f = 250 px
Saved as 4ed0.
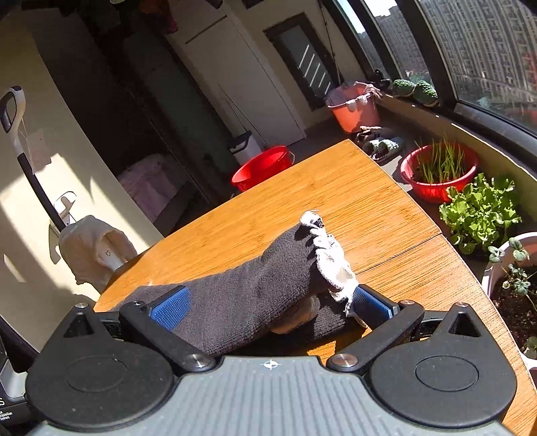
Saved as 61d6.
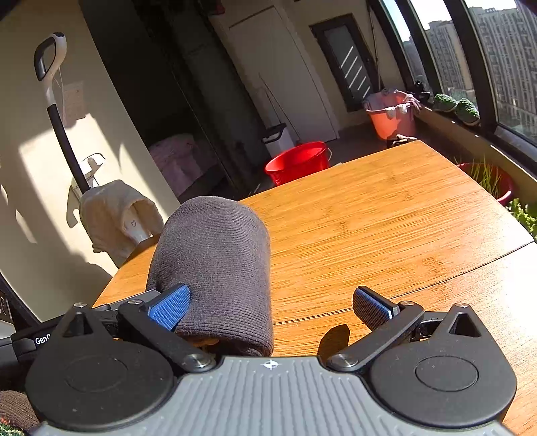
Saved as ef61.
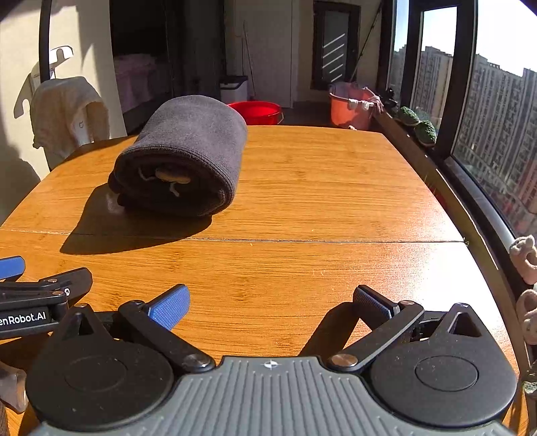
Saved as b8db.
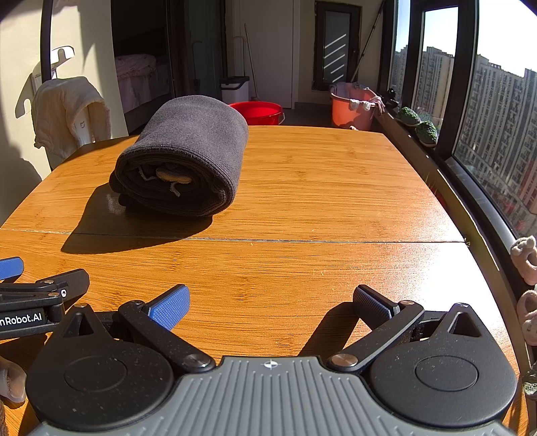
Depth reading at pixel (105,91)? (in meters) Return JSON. {"result_m": 0.69}
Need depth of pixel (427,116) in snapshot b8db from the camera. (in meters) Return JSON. {"result_m": 1.44}
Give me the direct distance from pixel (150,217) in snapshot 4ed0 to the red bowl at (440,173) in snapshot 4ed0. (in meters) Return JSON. {"result_m": 1.98}
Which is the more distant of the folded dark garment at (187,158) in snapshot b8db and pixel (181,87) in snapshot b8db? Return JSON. {"result": "pixel (181,87) in snapshot b8db"}
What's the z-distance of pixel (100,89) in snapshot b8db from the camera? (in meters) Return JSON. {"result_m": 0.66}
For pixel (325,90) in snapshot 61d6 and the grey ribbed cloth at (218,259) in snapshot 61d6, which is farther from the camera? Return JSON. {"result": "pixel (325,90) in snapshot 61d6"}
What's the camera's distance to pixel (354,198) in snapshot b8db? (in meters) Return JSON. {"result_m": 0.24}
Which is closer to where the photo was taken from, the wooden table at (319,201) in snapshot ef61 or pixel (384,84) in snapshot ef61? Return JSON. {"result": "wooden table at (319,201) in snapshot ef61"}
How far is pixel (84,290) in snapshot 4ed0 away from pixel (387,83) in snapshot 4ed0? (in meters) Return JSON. {"result_m": 2.47}
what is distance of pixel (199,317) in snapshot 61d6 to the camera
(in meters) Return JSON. {"result_m": 0.12}
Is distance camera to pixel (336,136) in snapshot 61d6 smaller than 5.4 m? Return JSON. {"result": true}
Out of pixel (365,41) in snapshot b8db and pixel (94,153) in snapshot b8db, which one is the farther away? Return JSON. {"result": "pixel (365,41) in snapshot b8db"}
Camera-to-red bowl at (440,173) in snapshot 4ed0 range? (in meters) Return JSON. {"result_m": 0.82}
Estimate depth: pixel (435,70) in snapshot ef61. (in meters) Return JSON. {"result_m": 1.18}
